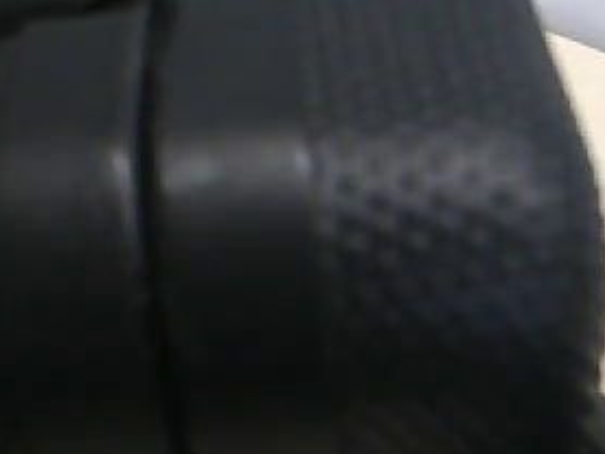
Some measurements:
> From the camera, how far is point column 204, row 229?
Maybe 61 mm.
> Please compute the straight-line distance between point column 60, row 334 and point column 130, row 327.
Approximately 4 mm.
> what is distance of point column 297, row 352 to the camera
63 mm, roughly.
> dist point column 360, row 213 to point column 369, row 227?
Estimated: 1 mm.
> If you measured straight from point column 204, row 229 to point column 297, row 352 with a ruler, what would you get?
Approximately 9 mm.
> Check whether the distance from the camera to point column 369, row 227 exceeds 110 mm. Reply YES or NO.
NO.
